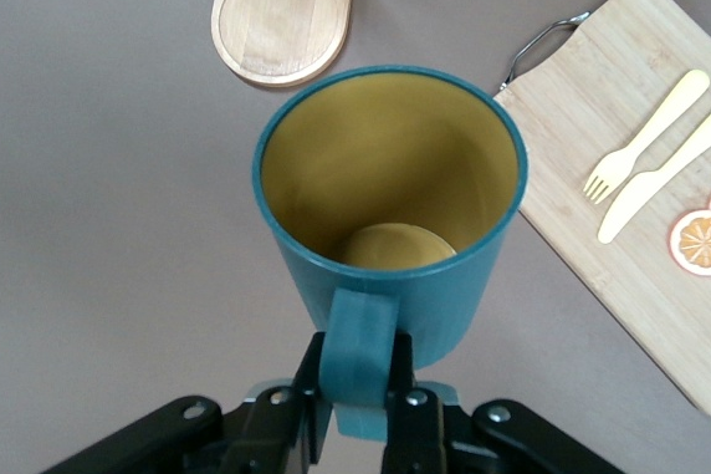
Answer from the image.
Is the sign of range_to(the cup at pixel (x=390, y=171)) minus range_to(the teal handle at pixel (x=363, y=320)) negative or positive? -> positive
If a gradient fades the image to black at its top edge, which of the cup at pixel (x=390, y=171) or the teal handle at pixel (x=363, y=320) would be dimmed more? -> the cup
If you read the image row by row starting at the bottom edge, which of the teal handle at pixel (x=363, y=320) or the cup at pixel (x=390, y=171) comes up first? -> the teal handle
